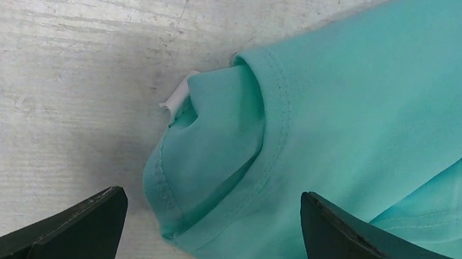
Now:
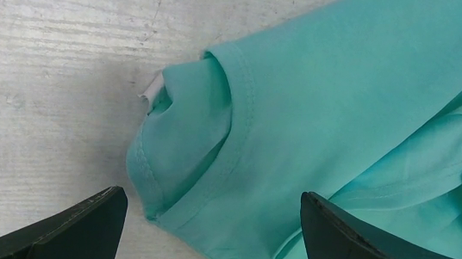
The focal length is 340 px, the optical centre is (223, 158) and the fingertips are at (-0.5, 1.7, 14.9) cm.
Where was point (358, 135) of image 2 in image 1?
[402, 155]
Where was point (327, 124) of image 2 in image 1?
[369, 142]
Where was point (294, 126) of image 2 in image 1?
[331, 144]
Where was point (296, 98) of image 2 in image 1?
[336, 113]
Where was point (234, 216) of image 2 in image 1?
[258, 239]
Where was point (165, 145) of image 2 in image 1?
[186, 162]
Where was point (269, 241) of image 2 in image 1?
out of view
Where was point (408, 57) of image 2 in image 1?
out of view
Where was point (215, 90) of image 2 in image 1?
[245, 102]
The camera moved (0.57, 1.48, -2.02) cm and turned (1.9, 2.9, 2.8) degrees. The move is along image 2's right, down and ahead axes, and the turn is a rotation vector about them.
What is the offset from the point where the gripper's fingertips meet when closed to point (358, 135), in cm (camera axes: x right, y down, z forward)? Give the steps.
In image 1: (402, 155)
Lens distortion: small
Corrected for the turn = (402, 155) rotated by (-1.9, -2.9, -2.8) degrees = (380, 158)
Parallax in y = 158 - 135 = 23 px
Pixels from centre = 158 - 158 = 0 px
Depth = (focal length * move down - pixels from centre * move ahead) / parallax = (340 * 1.48 - 0 * (-2.02)) / 23 = (503.2 - 0) / 23 = 503.2 / 23 = 21.9 cm
Right of the camera = (x - centre x) * depth / focal length = (358 - 223) * 21.9 / 340 = 8.7 cm
Down from the camera = (y - centre y) * depth / focal length = (135 - 158) * 21.9 / 340 = -1.5 cm
From the fingertips = (right, down, depth) - fingertips = (8.7, -1.5, 21.9) - (-0.5, 1.7, 14.9) = (9.2, -3.2, 7.0) cm
Between the fingers? no
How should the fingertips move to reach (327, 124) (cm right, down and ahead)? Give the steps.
In image 1: (369, 142)
Lens distortion: small
Corrected for the turn = (369, 142) rotated by (-1.9, -2.9, -2.8) degrees = (348, 147)
Parallax in y = 147 - 124 = 23 px
Pixels from centre = 147 - 158 = -11 px
Depth = (focal length * move down - pixels from centre * move ahead) / parallax = (340 * 1.48 - (-11) * (-2.02)) / 23 = (503.2 - 22.22) / 23 = 480.98 / 23 = 20.9 cm
Right of the camera = (x - centre x) * depth / focal length = (327 - 223) * 20.9 / 340 = 6.4 cm
Down from the camera = (y - centre y) * depth / focal length = (124 - 158) * 20.9 / 340 = -2.1 cm
From the fingertips = (right, down, depth) - fingertips = (6.4, -2.1, 20.9) - (-0.5, 1.7, 14.9) = (6.9, -3.8, 6.0) cm
Between the fingers? no
